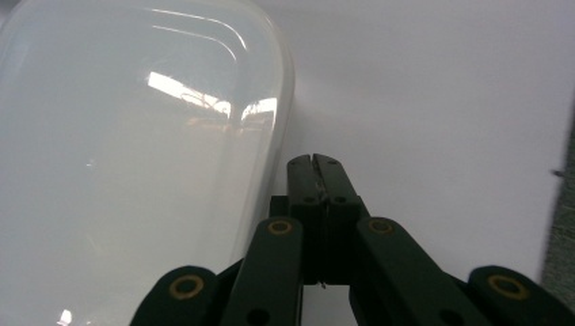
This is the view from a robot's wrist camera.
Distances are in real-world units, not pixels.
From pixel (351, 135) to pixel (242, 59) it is 3.0 in.
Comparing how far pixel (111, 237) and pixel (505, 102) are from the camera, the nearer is pixel (505, 102).
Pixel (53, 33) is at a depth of 7.4 in.
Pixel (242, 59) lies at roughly 6.5 in from the camera.
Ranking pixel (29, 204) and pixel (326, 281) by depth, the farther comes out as pixel (29, 204).
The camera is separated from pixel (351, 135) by 5.9 in.
